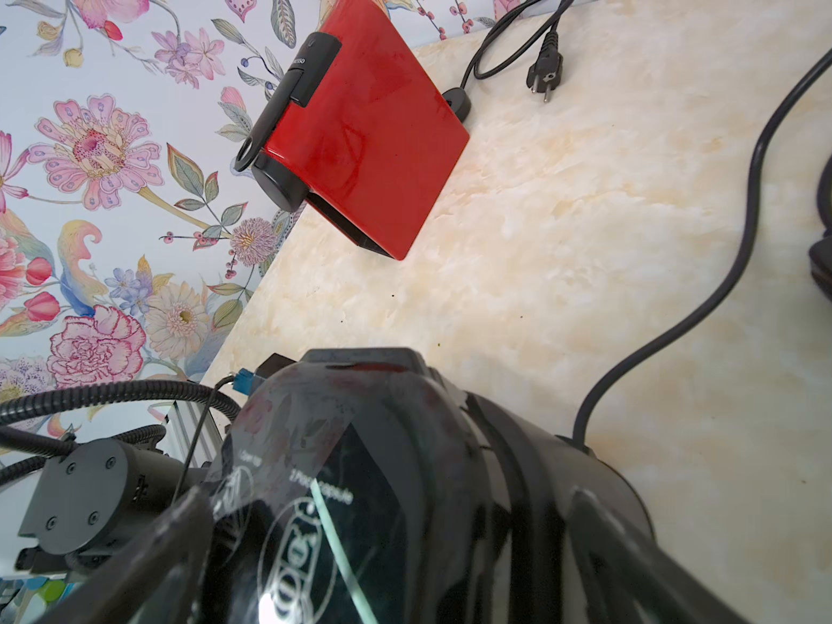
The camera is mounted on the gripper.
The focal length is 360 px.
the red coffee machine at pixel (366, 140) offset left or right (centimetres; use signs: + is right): -2.9
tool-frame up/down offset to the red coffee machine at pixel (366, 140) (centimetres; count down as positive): -6.6
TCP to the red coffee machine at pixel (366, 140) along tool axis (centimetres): 35.8
